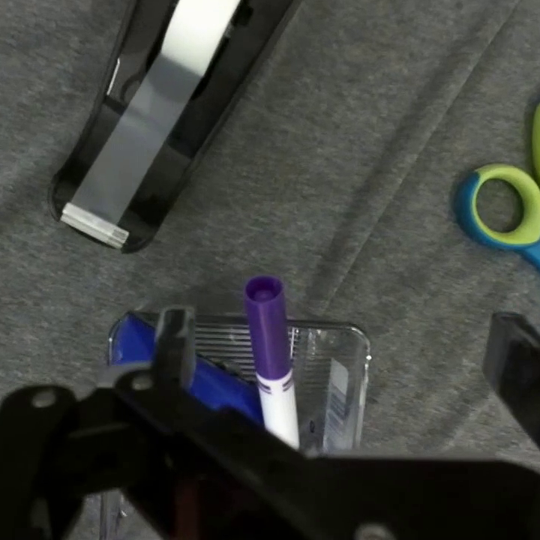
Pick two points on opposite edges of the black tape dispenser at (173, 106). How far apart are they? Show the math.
Physical size ≈ 5.0 cm
Endpoints: (107, 66), (215, 132)
Size in the image = √((215 − 107)² + (132 − 66)²) = 127 px
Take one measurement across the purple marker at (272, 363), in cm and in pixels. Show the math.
Physical size ≈ 1.3 cm
Endpoints: (255, 365), (291, 361)
Size in the image = √((291 − 255)² + (365 − 361)²) = 36 px
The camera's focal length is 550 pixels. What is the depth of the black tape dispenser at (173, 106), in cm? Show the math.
Depth = focal length × physical size ÷ size in the image = 550 × 5.0 ÷ 127 = 21.7 cm
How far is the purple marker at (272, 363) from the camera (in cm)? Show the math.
Depth = focal length × physical size ÷ size in the image = 550 × 1.3 ÷ 36 = 19.9 cm
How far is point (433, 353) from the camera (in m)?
0.301
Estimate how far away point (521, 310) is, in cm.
30.3
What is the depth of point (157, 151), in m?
0.213
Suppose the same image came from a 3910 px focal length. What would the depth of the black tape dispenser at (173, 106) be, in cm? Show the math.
Depth = focal length × physical size ÷ size in the image = 3910 × 5.0 ÷ 127 = 153.9 cm
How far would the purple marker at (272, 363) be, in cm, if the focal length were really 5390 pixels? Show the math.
Depth = focal length × physical size ÷ size in the image = 5390 × 1.3 ÷ 36 = 194.6 cm
